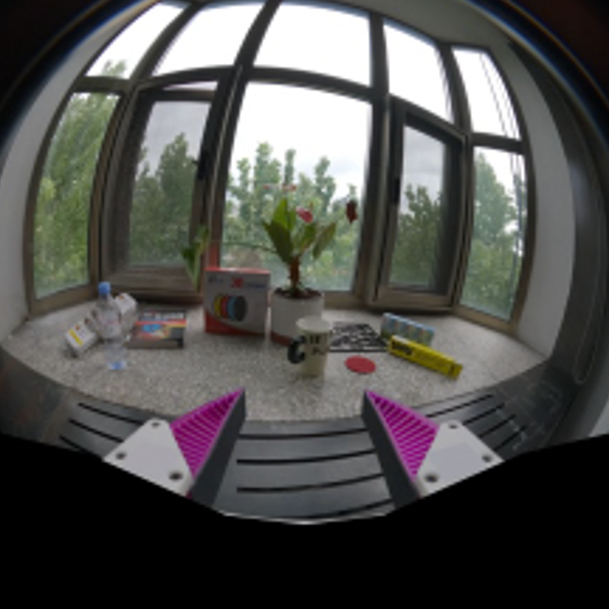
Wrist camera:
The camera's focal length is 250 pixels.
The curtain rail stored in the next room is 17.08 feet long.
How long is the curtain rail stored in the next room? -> The curtain rail in the next room is 17.08 feet long.
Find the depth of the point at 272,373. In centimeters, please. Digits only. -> 60.0
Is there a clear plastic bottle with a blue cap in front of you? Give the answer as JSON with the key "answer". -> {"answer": "yes"}
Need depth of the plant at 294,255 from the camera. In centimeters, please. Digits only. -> 74.9
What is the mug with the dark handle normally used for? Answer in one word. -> Drinking
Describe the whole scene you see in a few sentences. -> A speckled grey ledge sits in front of a wide set of dark-framed windows, with green trees and a pale sky outside. Various items are spread along the ledge, including a potted plant with red blooms, a bottle, several boxes, a mug and a flat red disc. Two gripper fingers with magenta ribbed inner sides reach in from the bottom.
